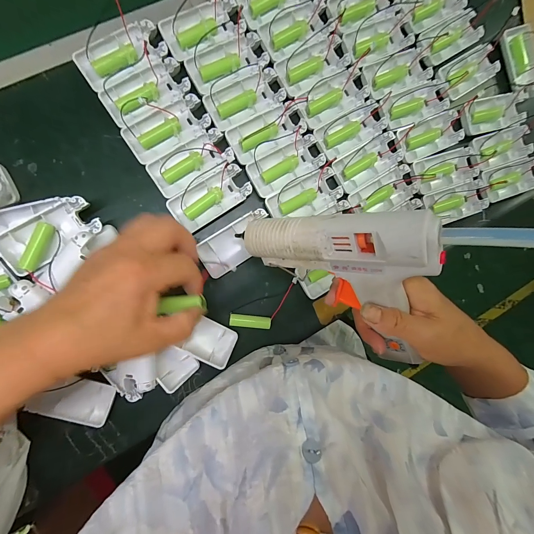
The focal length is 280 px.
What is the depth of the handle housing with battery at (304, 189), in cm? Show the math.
Endpoints: (271, 216), (341, 186)
Actual size ≈ 9.4 cm
Size in pixels = sqrt((341 - 271)^2 + (216 - 186)^2) = 76 px
Depth = focal length * actual size / size in pixels = 280 * 9.4 / 76 = 34.6 cm
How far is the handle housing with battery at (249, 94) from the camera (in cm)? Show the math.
Endpoints: (205, 109), (275, 75)
Actual size ≈ 9.3 cm
Size in pixels = sqrt((275 - 205)^2 + (109 - 75)^2) = 78 px
Depth = focal length * actual size / size in pixels = 280 * 9.3 / 78 = 33.4 cm
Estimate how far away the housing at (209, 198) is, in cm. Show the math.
Endpoints: (172, 216), (241, 169)
Actual size ≈ 9.8 cm
Size in pixels = sqrt((241 - 172)^2 + (216 - 169)^2) = 83 px
Depth = focal length * actual size / size in pixels = 280 * 9.8 / 83 = 33.1 cm
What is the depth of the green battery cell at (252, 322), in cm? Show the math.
Endpoints: (229, 319), (271, 323)
Actual size ≈ 5.1 cm
Size in pixels = sqrt((271 - 229)^2 + (323 - 319)^2) = 42 px
Depth = focal length * actual size / size in pixels = 280 * 5.1 / 42 = 34.0 cm
